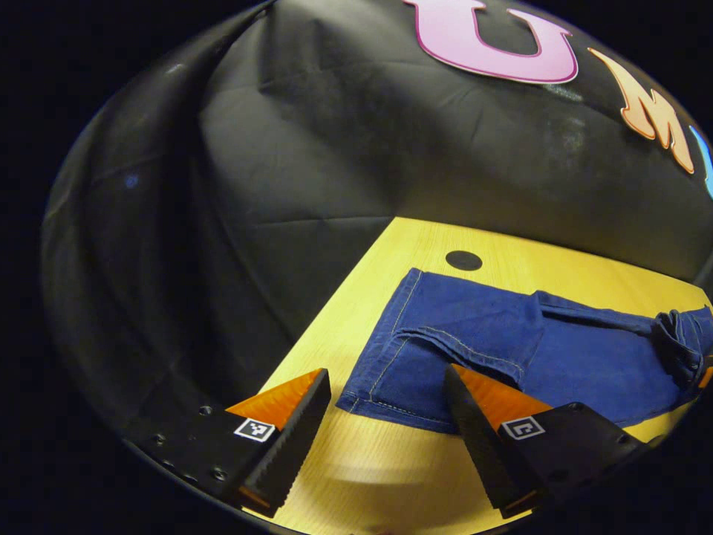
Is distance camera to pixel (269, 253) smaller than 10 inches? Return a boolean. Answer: false
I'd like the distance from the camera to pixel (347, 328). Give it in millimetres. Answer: approx. 222 millimetres
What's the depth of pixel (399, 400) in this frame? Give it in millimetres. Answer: approx. 142 millimetres
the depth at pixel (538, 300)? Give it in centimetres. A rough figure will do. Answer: approx. 20 centimetres
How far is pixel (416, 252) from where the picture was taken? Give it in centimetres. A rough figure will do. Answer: approx. 35 centimetres
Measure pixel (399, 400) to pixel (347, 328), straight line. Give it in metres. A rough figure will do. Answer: approx. 0.10 metres
